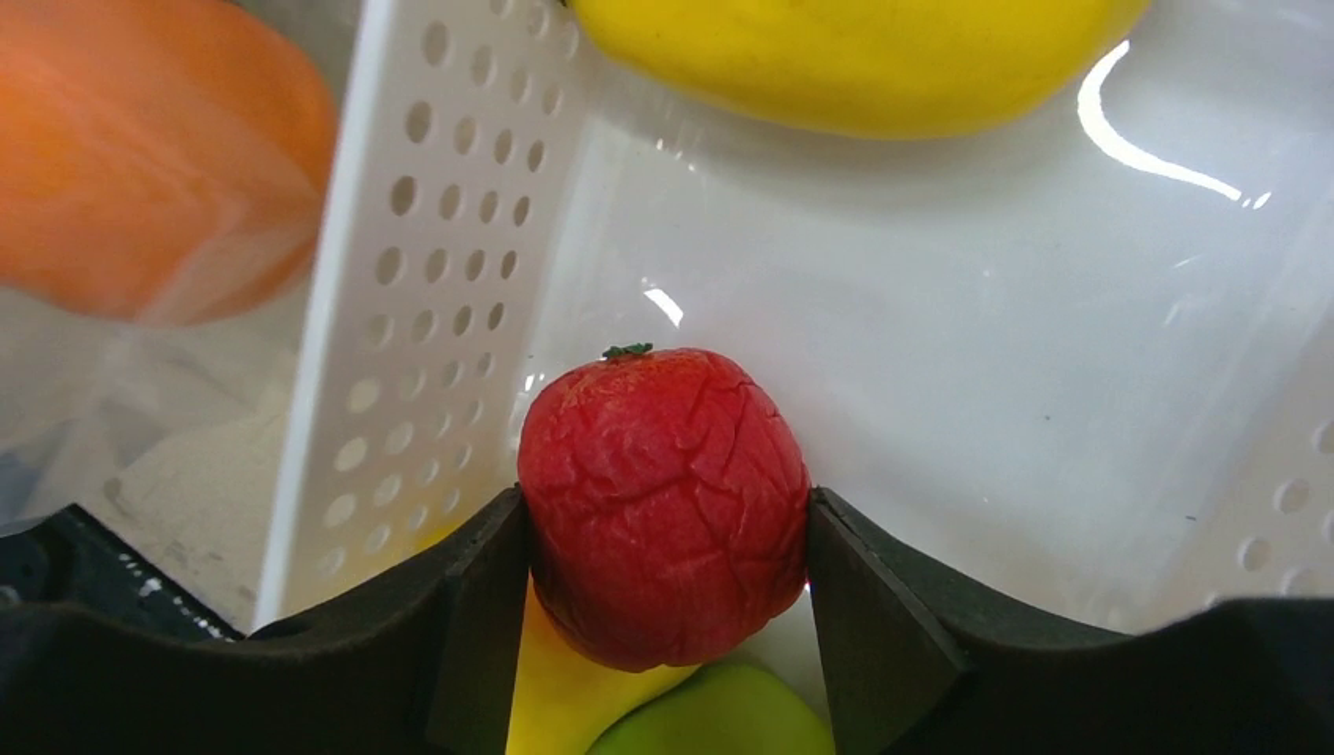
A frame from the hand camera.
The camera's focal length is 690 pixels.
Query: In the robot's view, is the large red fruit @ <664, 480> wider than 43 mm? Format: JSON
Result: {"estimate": true}
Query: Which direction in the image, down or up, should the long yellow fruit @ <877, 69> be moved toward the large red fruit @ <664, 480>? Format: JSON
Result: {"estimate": "down"}
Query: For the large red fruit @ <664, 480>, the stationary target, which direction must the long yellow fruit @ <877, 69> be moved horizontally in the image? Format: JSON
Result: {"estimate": "left"}
